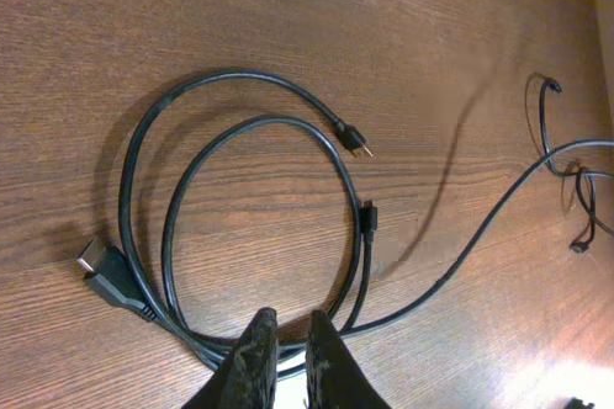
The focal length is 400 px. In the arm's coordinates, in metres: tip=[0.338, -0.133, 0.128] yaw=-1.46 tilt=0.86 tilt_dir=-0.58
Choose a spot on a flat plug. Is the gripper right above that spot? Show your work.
Flat plug: at (102, 267)
Where the gripper would land: (141, 289)
Offset right in the picture ~ -0.019 m
Offset up in the picture ~ 0.011 m
Picture right, in the arm's axes = (cos(yaw), sin(yaw)) = (cos(-1.46), sin(-1.46)) = (0.111, -0.994)
Picture up, in the arm's axes = (-sin(yaw), cos(yaw)) = (0.994, 0.111)
Move = offset right * picture right + offset up * picture up = -0.019 * (0.111, -0.994) + 0.011 * (0.994, 0.111) = (0.009, 0.020) m
Target = tip + move = (0.338, -0.133) + (0.009, 0.020) = (0.347, -0.113) m
Length of the move = sqrt(0.009**2 + 0.020**2) = 0.022 m
Lined up (within 0.02 m)? 0.022 >= 0.02, so no
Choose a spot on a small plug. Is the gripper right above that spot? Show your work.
Small plug: at (360, 148)
Where the gripper would land: (141, 289)
Offset right in the picture ~ 0.164 m
Offset up in the picture ~ 0.102 m
Picture right, in the arm's axes = (cos(yaw), sin(yaw)) = (cos(-1.46), sin(-1.46)) = (0.111, -0.994)
Picture up, in the arm's axes = (-sin(yaw), cos(yaw)) = (0.994, 0.111)
Move = offset right * picture right + offset up * picture up = 0.164 * (0.111, -0.994) + 0.102 * (0.994, 0.111) = (0.120, -0.152) m
Target = tip + move = (0.338, -0.133) + (0.120, -0.152) = (0.458, -0.285) m
Length of the move = sqrt(0.120**2 + (-0.152)**2) = 0.194 m
Lined up (within 0.02 m)? 0.194 >= 0.02, so no
